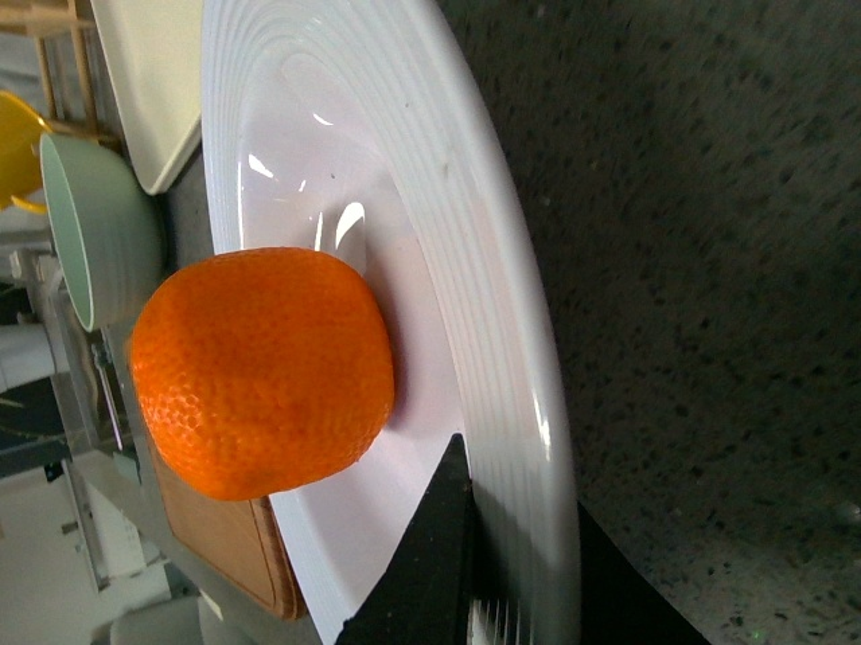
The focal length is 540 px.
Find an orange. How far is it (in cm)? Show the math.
Position in the image: (263, 370)
Edge pixels: (138, 403), (389, 337)
Size in the image = sqrt((389 - 138)**2 + (403 - 337)**2) = 260 px
Real size ~ 6.5 cm
Distance = focal length * real size / size in the image = 540 * 6.5 / 260 = 13.5 cm
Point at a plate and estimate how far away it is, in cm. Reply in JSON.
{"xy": [404, 161], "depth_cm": 7.5}
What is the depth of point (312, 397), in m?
0.130
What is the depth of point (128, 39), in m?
0.356
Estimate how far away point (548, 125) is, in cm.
12.0
